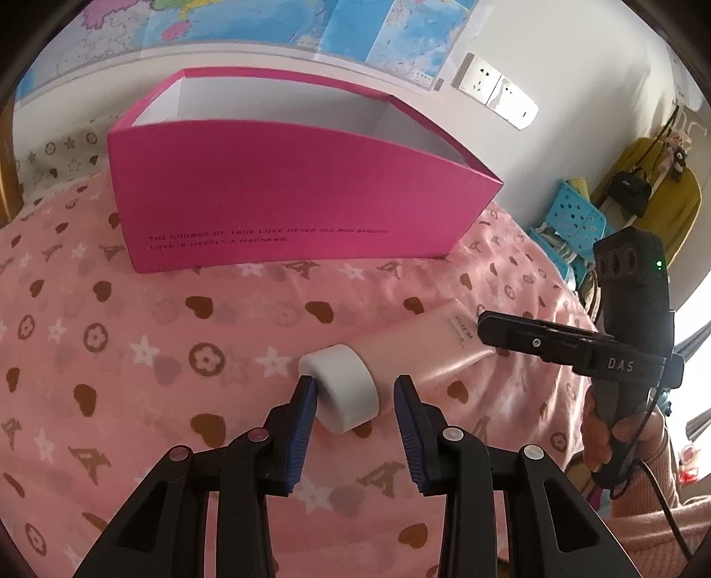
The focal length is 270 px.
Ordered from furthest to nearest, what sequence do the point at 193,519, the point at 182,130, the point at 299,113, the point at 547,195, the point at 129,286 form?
1. the point at 547,195
2. the point at 299,113
3. the point at 129,286
4. the point at 182,130
5. the point at 193,519

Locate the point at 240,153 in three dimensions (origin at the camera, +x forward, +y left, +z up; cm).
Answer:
(11.3, 5.9, 8.1)

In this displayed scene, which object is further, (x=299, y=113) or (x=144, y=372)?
(x=299, y=113)

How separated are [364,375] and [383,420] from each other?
47 millimetres

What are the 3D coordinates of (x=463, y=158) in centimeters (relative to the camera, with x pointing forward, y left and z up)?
(23.0, -10.8, 15.5)

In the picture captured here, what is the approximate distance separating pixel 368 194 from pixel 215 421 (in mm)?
164

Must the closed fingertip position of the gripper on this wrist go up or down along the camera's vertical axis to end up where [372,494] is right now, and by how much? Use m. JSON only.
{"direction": "down", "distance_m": 0.059}

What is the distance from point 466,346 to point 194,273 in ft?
0.617

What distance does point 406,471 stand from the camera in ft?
0.436

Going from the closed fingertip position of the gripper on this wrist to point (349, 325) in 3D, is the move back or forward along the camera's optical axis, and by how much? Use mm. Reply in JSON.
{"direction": "forward", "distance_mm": 52}

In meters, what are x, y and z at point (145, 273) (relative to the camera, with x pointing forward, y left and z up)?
(0.146, 0.146, 0.027)

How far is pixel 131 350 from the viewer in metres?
0.116

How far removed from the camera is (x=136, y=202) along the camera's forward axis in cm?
10.5

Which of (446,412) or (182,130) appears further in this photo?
(446,412)

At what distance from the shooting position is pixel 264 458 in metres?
0.069

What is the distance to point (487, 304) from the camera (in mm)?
253

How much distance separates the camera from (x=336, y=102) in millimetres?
288

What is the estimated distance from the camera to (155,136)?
0.082 metres

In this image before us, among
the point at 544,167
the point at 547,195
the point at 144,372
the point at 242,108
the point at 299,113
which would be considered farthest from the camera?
the point at 547,195

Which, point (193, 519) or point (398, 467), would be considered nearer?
point (193, 519)

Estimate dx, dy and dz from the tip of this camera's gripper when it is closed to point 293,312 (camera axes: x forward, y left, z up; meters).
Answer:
(0.043, 0.041, 0.035)

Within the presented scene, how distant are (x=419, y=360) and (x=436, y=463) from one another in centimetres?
7.6

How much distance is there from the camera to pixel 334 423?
119mm

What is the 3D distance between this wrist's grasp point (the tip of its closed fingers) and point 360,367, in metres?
0.015

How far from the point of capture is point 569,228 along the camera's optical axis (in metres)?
0.654

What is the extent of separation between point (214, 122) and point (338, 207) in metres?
0.098

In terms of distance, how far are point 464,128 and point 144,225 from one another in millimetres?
550
